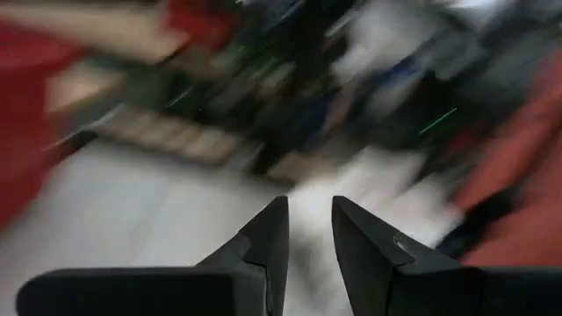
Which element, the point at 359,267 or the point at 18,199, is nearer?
the point at 359,267

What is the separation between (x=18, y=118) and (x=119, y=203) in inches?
7.26

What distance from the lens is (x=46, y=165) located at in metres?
0.340

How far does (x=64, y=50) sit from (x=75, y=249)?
0.226 m

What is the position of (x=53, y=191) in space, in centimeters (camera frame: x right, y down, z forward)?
(-32.4, 4.3, 39.5)

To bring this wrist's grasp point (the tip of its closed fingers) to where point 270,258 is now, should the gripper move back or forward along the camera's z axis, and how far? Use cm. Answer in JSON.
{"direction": "back", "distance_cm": 4.7}

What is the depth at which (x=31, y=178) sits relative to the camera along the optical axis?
318 mm

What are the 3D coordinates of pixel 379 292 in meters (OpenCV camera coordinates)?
(0.022, 0.030, 0.065)

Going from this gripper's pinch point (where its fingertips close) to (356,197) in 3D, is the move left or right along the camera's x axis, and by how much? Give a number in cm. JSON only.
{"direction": "right", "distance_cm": 10.8}

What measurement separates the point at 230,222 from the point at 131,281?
0.441 m

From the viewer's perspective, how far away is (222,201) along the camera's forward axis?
0.504m

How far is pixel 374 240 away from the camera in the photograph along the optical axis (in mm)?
70

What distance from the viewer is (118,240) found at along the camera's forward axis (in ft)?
1.190

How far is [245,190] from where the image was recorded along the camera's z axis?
0.554 m

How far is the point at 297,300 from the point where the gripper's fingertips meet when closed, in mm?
312

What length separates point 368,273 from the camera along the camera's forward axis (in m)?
0.071

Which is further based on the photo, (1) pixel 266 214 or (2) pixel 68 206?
(2) pixel 68 206

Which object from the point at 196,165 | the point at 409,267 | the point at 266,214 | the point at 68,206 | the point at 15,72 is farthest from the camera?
the point at 196,165

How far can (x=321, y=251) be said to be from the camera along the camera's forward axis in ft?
1.449

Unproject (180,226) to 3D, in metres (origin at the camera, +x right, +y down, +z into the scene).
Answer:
(-0.152, 0.097, 0.419)

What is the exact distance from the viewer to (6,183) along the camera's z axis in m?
0.283

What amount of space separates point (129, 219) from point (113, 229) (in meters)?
0.028

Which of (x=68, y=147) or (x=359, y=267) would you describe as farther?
(x=68, y=147)

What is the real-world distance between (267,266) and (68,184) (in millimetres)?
476

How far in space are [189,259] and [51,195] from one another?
0.214m

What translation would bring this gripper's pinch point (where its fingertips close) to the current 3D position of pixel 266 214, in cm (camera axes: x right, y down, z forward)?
(-1.5, -0.3, -2.2)

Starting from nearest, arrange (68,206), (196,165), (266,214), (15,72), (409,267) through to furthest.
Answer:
(409,267) → (266,214) → (15,72) → (68,206) → (196,165)
